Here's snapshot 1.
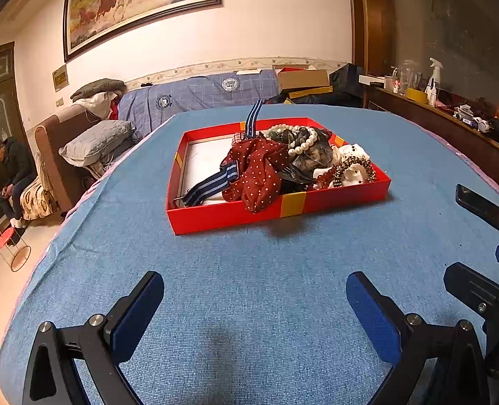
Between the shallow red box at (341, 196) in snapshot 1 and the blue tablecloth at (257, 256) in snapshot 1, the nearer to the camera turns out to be the blue tablecloth.
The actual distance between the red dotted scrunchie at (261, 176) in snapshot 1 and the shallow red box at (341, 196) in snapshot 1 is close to 10 centimetres.
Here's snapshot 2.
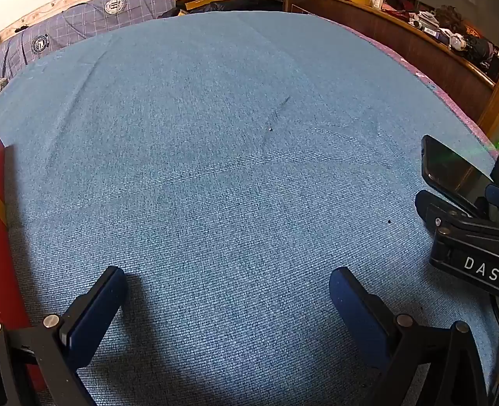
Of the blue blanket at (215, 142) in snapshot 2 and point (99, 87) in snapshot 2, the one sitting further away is point (99, 87) in snapshot 2.
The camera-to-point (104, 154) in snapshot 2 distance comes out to 15 centimetres.
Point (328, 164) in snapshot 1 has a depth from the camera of 26 centimetres.
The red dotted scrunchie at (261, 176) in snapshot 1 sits 19 centimetres from the camera.
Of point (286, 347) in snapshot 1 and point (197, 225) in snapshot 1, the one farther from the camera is point (197, 225) in snapshot 1.
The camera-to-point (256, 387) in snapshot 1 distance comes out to 9 centimetres.
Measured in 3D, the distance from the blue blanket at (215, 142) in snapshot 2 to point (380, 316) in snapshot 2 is 15 centimetres.
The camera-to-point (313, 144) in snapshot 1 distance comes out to 26 centimetres.
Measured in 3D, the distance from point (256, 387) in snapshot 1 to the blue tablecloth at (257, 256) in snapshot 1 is 11 centimetres.
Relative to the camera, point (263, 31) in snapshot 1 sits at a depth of 142 centimetres.
